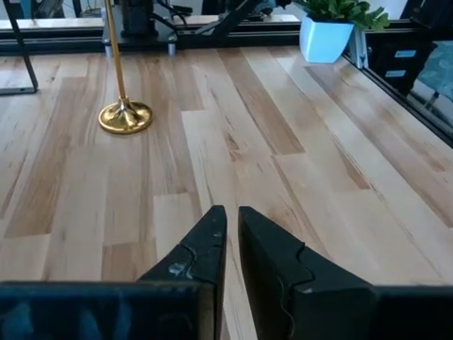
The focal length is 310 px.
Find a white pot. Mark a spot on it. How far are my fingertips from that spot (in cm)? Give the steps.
Where the fingertips would meet: at (233, 226), depth ≈ 11.0 cm
White pot: at (323, 36), depth ≈ 48.1 cm
Forward = object depth - fingertip depth = 48.1 - 11.0 = 37.1 cm
Right of the fingertips ≈ 17.7 cm
Down from the fingertips ≈ -23.5 cm
Distance = sqrt(forward^2 + right^2 + down^2) = sqrt(37.1^2 + 17.7^2 + (-23.5)^2) = 47.3 cm
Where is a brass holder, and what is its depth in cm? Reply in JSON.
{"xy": [125, 117], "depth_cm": 37.4}
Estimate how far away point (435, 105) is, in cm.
162.7
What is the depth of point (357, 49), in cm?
50.3
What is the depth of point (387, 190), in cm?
31.2
